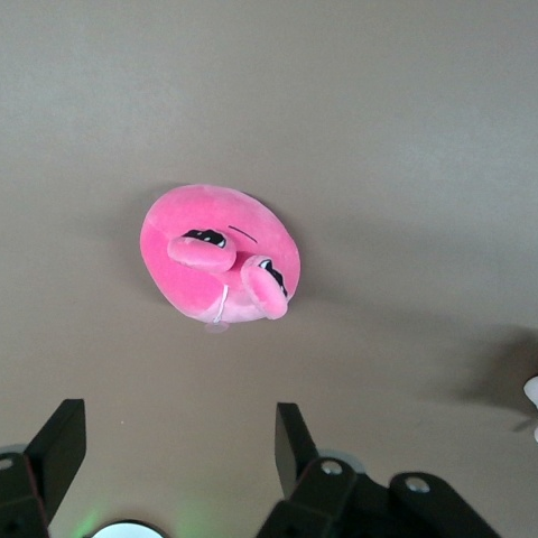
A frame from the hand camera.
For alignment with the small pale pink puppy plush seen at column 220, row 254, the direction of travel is right.
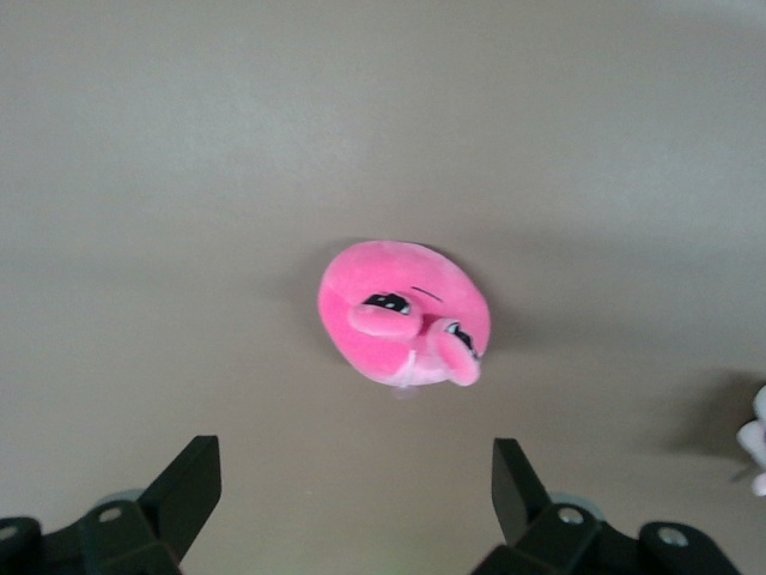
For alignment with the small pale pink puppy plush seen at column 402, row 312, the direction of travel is right.
